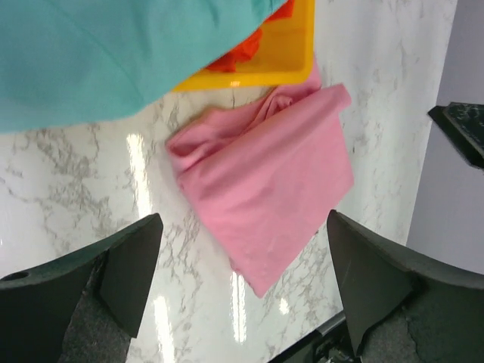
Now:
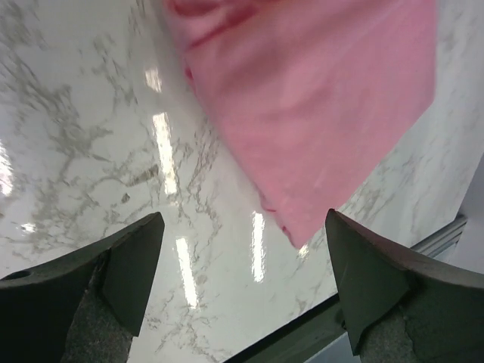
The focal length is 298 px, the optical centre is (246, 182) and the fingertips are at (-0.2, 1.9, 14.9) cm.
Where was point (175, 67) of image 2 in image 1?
[173, 183]
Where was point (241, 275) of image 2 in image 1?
[218, 322]
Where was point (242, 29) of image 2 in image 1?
[214, 158]
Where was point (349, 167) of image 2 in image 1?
[293, 235]
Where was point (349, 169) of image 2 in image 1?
[292, 236]
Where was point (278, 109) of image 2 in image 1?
[238, 203]
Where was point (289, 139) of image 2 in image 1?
[246, 221]
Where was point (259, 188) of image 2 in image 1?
[227, 254]
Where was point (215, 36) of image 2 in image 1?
[198, 163]
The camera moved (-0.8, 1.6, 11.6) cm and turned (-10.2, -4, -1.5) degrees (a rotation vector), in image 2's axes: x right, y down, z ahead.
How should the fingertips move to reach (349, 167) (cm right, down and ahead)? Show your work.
Match in image 1: (293, 235)
Lens distortion: small
Corrected for the turn = (293, 235) rotated by (10.2, 4, 1.5) degrees = (313, 183)
Disparity in x = 313 - 349 = -36 px
Pixels from centre = 313 - 246 = 67 px
Depth = (focal length × move right - pixels from centre × move ahead) / disparity = (298 × (-0.8) - 67 × 11.6) / (-36) = (-238.4 - 777.2) / (-36) = -1015.6 / (-36) = 28.2 cm
Right of the camera = (x - centre x) × depth / focal length = (349 - 246) × 28.2 / 298 = 9.7 cm
Down from the camera = (y - centre y) × depth / focal length = (167 - 182) × 28.2 / 298 = -1.4 cm
Offset = (right, down, depth) - fingertips = (9.7, -1.4, 28.2) - (-0.2, 1.9, 14.9) = (9.9, -3.3, 13.3) cm
Between the fingers? no
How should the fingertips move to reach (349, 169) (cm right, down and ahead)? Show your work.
Match in image 1: (292, 236)
Lens distortion: small
Corrected for the turn = (292, 236) rotated by (10.2, 4, 1.5) degrees = (312, 184)
Disparity in x = 312 - 349 = -37 px
Pixels from centre = 312 - 246 = 66 px
Depth = (focal length × move right - pixels from centre × move ahead) / disparity = (298 × (-0.8) - 66 × 11.6) / (-37) = (-238.4 - 765.6) / (-37) = -1004 / (-37) = 27.1 cm
Right of the camera = (x - centre x) × depth / focal length = (349 - 246) × 27.1 / 298 = 9.4 cm
Down from the camera = (y - centre y) × depth / focal length = (169 - 182) × 27.1 / 298 = -1.2 cm
Offset = (right, down, depth) - fingertips = (9.4, -1.2, 27.1) - (-0.2, 1.9, 14.9) = (9.6, -3.1, 12.2) cm
Between the fingers? no
